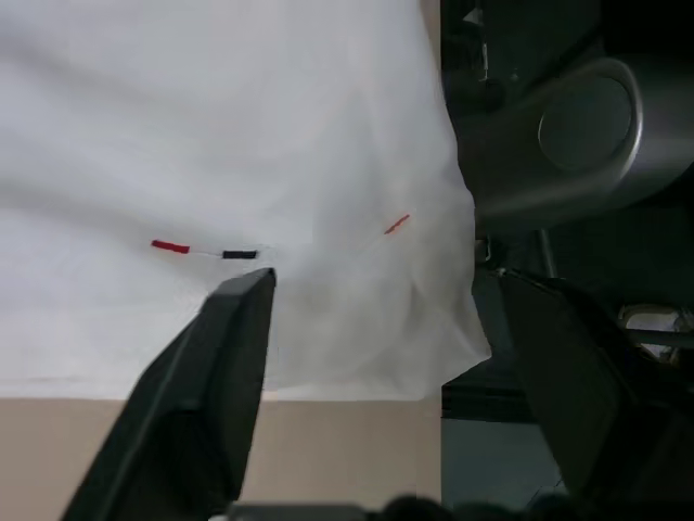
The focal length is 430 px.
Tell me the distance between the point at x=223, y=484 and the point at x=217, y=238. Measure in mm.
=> 81 mm
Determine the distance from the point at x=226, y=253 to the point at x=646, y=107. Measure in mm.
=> 260 mm
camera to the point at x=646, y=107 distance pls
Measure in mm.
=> 249 mm
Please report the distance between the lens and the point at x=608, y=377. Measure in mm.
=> 65 mm
